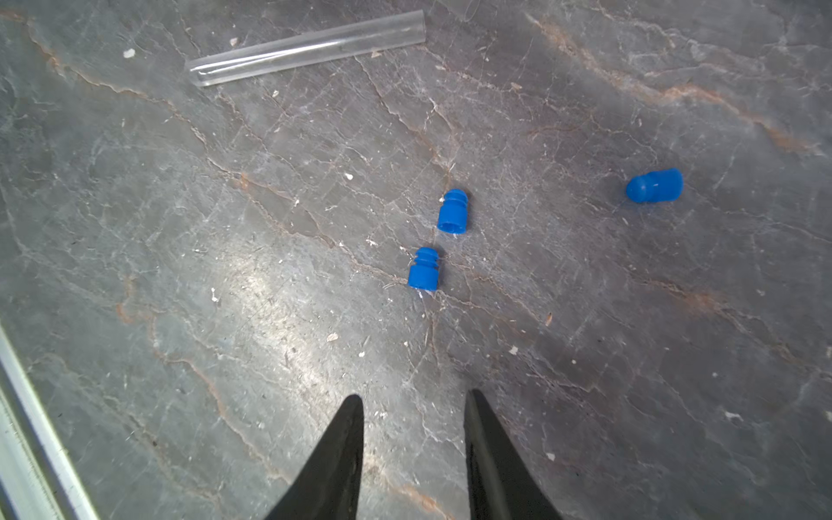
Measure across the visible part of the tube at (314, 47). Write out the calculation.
Real span: about 15.7 cm
Edges: (187, 73), (424, 25)
Span in the image = sqrt((424 - 187)^2 + (73 - 25)^2) = 242 px
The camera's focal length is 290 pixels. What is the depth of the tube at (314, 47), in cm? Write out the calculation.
Depth = focal length * real span / span in the image = 290 * 15.7 / 242 = 18.8 cm
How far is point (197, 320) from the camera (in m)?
0.17
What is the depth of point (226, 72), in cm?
18.9
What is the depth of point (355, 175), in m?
0.18
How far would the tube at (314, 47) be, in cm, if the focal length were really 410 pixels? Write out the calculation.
Depth = focal length * real span / span in the image = 410 * 15.7 / 242 = 26.6 cm
